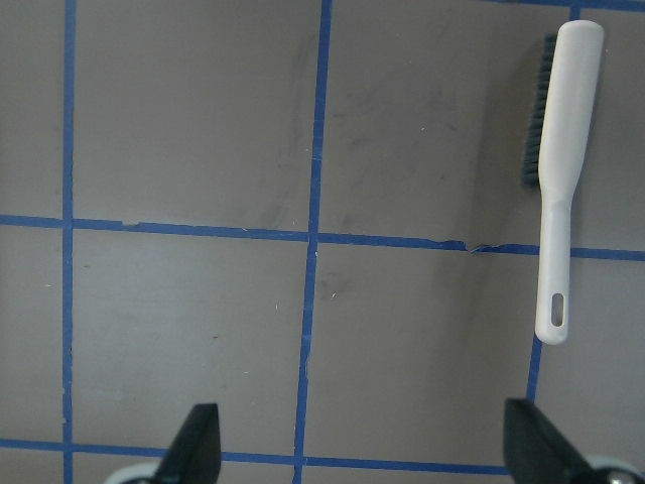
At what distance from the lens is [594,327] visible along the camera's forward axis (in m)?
0.473

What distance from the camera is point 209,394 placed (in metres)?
0.484

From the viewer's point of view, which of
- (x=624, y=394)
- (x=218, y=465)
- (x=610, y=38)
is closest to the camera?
(x=218, y=465)

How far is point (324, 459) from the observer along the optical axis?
0.493m

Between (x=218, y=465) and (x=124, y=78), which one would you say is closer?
(x=218, y=465)

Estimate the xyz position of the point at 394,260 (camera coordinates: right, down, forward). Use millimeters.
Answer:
(70, 17, 465)

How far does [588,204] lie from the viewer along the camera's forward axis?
1.501ft

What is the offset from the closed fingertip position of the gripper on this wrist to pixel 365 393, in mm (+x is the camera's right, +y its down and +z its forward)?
(31, 97, 323)

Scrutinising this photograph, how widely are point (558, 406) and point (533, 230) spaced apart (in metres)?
0.188

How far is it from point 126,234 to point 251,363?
7.09 inches

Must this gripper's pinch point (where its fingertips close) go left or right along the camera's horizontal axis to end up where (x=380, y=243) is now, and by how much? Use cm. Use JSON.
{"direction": "right", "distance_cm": 4.4}

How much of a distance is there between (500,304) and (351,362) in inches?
6.37

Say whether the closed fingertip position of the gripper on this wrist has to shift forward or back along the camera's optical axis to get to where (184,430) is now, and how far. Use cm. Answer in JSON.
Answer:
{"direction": "back", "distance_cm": 3.3}

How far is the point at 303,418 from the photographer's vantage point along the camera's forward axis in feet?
1.599

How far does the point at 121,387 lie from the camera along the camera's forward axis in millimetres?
484

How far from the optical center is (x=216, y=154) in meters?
0.453

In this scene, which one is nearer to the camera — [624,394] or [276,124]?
[276,124]

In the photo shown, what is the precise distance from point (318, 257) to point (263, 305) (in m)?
0.074

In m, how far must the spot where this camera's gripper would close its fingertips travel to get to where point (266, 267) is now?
0.316

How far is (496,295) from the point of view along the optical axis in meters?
0.470

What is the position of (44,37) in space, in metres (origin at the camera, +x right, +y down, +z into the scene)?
(-0.263, -0.194, 0.439)

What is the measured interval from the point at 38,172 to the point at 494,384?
0.503 m

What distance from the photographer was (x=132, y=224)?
46.3cm

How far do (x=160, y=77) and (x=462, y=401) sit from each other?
440 mm

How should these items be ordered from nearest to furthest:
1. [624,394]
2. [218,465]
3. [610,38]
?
1. [218,465]
2. [610,38]
3. [624,394]

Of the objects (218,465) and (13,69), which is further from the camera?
(13,69)

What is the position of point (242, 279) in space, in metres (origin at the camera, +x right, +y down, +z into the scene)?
(-0.081, 0.036, 0.469)
